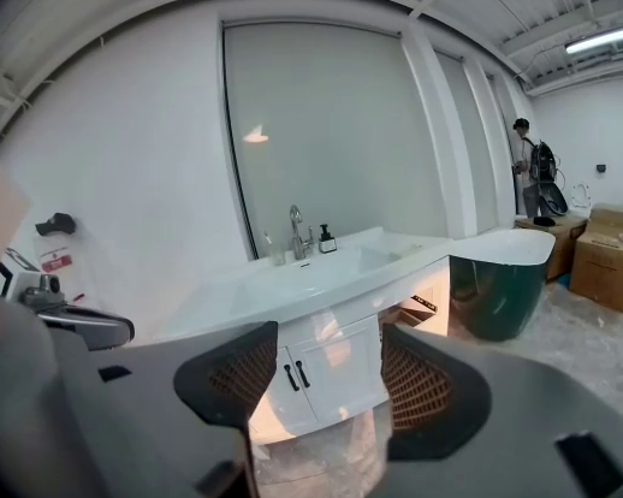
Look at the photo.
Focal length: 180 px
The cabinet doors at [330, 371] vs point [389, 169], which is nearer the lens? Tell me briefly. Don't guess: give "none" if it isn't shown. the cabinet doors at [330, 371]
